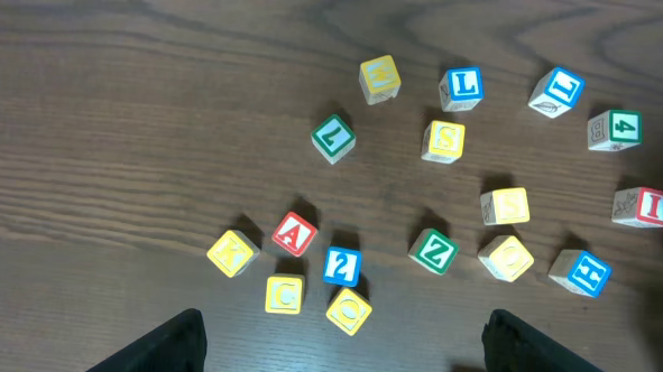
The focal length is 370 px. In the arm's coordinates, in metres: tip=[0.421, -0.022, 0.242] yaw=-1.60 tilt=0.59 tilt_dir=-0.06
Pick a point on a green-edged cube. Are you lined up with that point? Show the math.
Green-edged cube: pixel (434, 250)
Spot straight below the gripper: (333, 276)
Gap right in the image ≈ 0.086 m
Gap up in the image ≈ 0.023 m
Image right, in the arm's axes = (cos(yaw), sin(yaw)) = (cos(-1.60), sin(-1.60)) = (-0.029, -1.000)
Image up, in the arm's axes = (-sin(yaw), cos(yaw)) = (1.000, -0.029)
Move = gap right × image right + gap up × image up = 0.086 × (-0.029, -1.000) + 0.023 × (1.000, -0.029) = (0.021, -0.087) m
Target = tip + move = (0.421, -0.022) + (0.021, -0.087) = (0.442, -0.109) m
Distance to move = √(0.021² + (-0.087)²) = 0.089 m
Lined up (within 0.02 m)? 0.089 ≥ 0.02, so no
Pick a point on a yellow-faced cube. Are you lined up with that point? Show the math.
Yellow-faced cube: pixel (350, 308)
Spot straight below the gripper: (333, 276)
Gap right in the image ≈ 0.015 m
Gap up in the image ≈ -0.027 m
Image right, in the arm's axes = (cos(yaw), sin(yaw)) = (cos(-1.60), sin(-1.60)) = (-0.029, -1.000)
Image up, in the arm's axes = (-sin(yaw), cos(yaw)) = (1.000, -0.029)
Move = gap right × image right + gap up × image up = 0.015 × (-0.029, -1.000) + (-0.027) × (1.000, -0.029) = (-0.027, -0.014) m
Target = tip + move = (0.421, -0.022) + (-0.027, -0.014) = (0.394, -0.036) m
Distance to move = √((-0.027)² + (-0.014)²) = 0.030 m
Lined up (within 0.02 m)? 0.030 ≥ 0.02, so no
